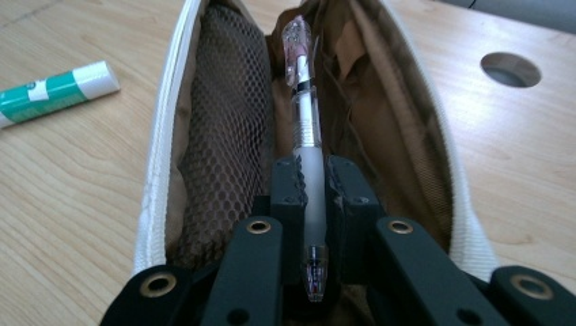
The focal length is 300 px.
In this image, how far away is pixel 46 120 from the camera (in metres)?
0.241

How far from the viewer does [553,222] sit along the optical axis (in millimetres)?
185

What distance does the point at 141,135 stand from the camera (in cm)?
23.0

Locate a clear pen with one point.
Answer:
(309, 144)

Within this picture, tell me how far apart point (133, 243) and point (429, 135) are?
17.6 centimetres

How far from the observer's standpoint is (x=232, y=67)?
156 millimetres

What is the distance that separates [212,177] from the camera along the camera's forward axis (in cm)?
11.4

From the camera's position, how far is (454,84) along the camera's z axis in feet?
0.841

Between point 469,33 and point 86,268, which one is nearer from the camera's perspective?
point 86,268

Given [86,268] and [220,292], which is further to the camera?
[86,268]

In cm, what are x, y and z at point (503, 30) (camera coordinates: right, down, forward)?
(22.2, -13.6, 29.9)

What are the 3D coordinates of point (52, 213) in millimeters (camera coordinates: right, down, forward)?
(-156, 34, 195)

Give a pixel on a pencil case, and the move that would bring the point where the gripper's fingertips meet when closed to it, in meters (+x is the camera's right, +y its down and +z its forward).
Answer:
(224, 129), offset (-0.037, -0.023, 0.019)

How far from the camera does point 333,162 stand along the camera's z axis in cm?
10.1

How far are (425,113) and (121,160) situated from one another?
0.206 m

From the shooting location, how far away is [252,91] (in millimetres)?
158

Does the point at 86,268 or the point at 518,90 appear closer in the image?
the point at 86,268

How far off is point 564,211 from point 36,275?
12.98 inches

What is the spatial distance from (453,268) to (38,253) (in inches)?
8.88
